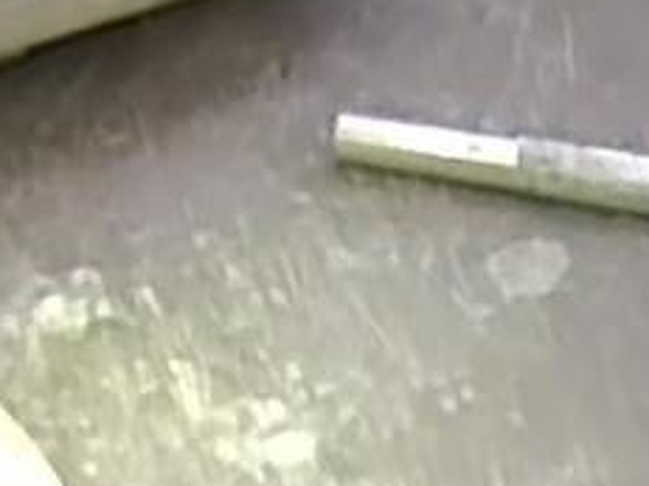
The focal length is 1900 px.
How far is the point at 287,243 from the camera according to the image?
0.915 feet

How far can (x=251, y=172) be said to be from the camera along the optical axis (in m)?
0.288

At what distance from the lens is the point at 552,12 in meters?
0.307

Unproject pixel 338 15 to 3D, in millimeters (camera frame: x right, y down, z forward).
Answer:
(2, -37, 309)

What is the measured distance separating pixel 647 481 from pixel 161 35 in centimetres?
11.1

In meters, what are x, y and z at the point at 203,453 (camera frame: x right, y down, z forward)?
(-0.016, 0.028, 0.256)

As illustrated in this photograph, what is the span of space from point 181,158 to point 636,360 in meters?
0.077

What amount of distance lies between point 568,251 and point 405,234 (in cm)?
2.4

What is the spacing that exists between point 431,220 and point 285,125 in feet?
0.099

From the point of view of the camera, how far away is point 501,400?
25.7 centimetres

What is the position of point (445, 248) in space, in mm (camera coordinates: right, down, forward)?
(17, 1, 276)

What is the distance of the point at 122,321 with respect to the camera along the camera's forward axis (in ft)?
0.891

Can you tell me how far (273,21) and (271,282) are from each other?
5.3 centimetres

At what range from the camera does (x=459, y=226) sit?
279mm

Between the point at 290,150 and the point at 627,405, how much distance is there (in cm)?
6.8

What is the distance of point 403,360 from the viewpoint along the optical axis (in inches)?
10.33

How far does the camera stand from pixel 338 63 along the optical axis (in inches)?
11.89

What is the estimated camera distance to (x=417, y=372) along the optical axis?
10.27 inches
